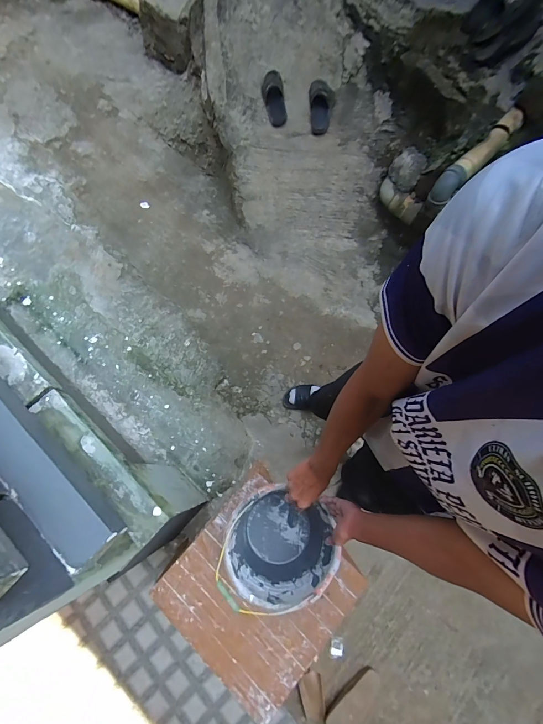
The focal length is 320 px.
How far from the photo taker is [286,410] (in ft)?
5.07

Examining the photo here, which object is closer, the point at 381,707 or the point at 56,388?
the point at 56,388

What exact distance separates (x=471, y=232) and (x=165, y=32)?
264.1 centimetres

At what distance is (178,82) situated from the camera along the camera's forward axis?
6.358 ft

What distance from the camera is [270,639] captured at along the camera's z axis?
0.89 meters

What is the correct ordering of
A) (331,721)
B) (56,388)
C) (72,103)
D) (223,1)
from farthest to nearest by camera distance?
(72,103)
(223,1)
(331,721)
(56,388)

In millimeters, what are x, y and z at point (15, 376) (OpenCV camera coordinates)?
(-806, 44, 1011)

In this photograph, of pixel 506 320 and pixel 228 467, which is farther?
pixel 228 467

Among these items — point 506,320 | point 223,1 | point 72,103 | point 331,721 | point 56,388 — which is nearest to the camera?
point 506,320

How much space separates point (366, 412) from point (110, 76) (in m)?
2.79

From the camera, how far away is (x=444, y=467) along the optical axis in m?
0.34

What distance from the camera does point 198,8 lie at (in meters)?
1.68

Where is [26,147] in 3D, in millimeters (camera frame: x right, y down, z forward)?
(-1551, -1355, 2032)

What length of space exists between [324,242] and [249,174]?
54.9 centimetres

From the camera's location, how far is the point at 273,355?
64.68 inches

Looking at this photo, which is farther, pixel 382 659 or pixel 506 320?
pixel 382 659

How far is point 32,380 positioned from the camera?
1.01 m

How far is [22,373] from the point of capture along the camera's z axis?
1.01 metres

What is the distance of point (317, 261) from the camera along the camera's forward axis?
69.17 inches

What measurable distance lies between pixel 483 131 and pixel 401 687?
2307 mm

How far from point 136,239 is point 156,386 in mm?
889

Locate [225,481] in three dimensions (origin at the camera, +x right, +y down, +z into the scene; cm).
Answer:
(-20.2, 52.7, 142.1)

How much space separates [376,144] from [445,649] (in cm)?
231.2
